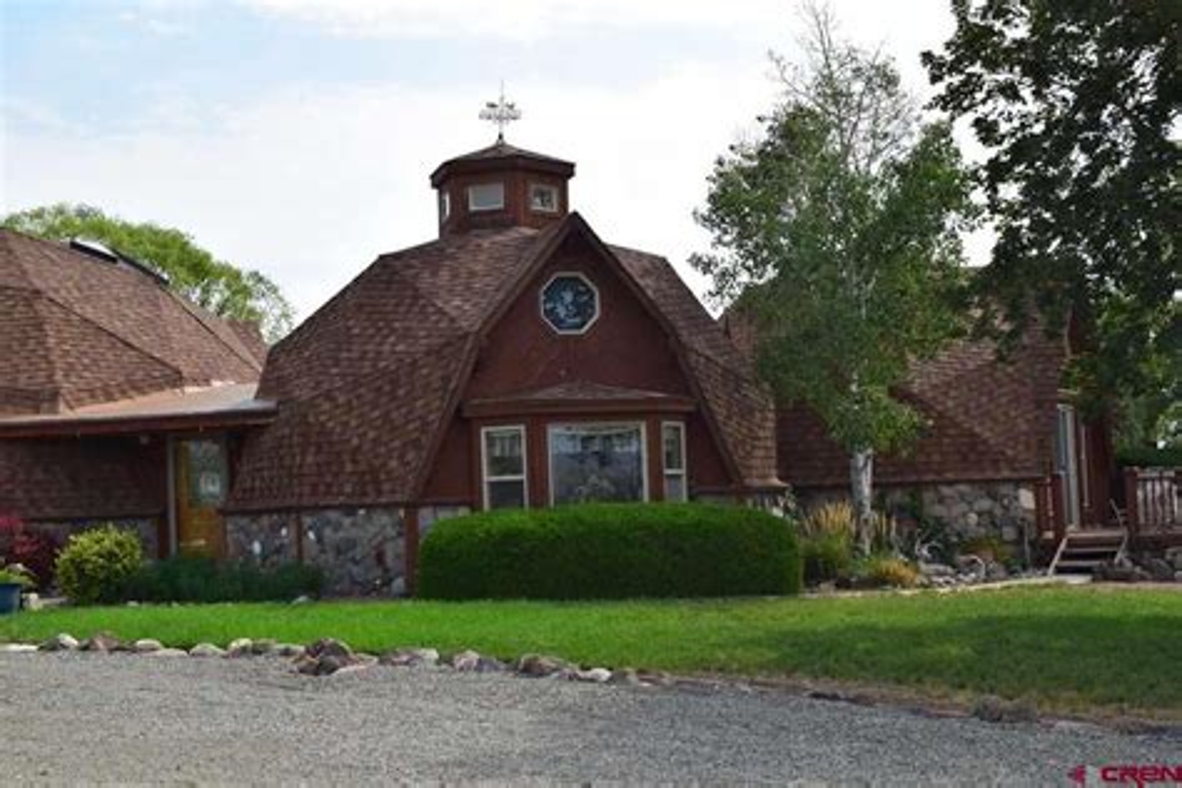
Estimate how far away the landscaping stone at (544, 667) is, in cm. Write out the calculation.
Endpoints: (517, 665), (565, 665)
Physical span ≈ 36.8 cm
Span in pixels = 565 - 517 = 48 px
Focal length ≈ 1540 px
Distance from the camera = focal length * physical span / span in pixels = 1540 * 36.8 / 48 = 1180.7 cm
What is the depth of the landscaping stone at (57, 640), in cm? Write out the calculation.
Endpoints: (39, 645), (81, 644)
Physical span ≈ 38.4 cm
Span in pixels = sqrt((81 - 39)^2 + (645 - 644)^2) = 42 px
Distance from the camera = focal length * physical span / span in pixels = 1540 * 38.4 / 42 = 1408.0 cm
